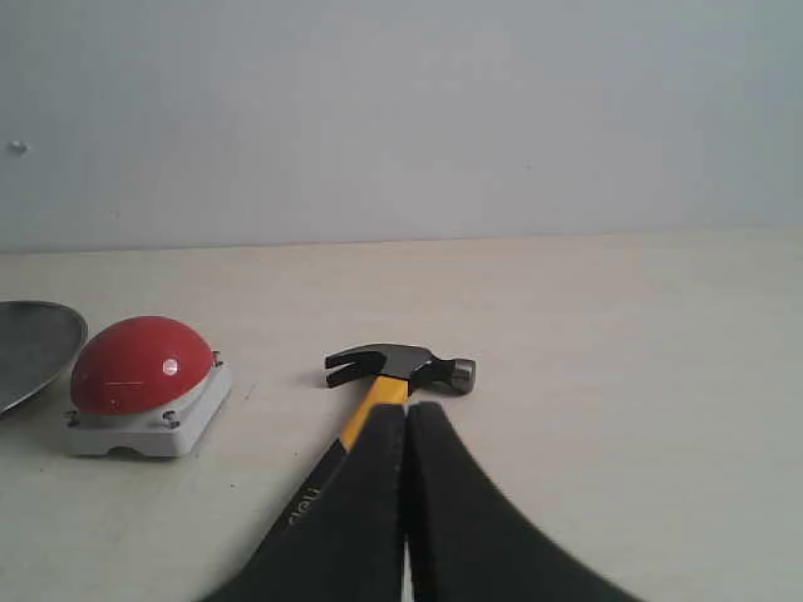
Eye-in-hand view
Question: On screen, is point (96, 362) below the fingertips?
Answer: No.

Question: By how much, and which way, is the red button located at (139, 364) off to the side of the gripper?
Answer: Around 6.5 in to the left.

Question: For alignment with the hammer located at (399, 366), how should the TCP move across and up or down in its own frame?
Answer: Move the gripper 0.1 in to the right and 5.6 in down.

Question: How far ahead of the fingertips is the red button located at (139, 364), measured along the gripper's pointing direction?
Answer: 10.1 in.

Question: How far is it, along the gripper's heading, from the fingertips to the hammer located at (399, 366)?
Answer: The hammer located at (399, 366) is 11.7 in ahead.

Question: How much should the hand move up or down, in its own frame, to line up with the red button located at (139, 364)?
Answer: Move the gripper 4.7 in down.

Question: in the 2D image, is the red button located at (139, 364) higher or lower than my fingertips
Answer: The red button located at (139, 364) is higher in the 2D image.

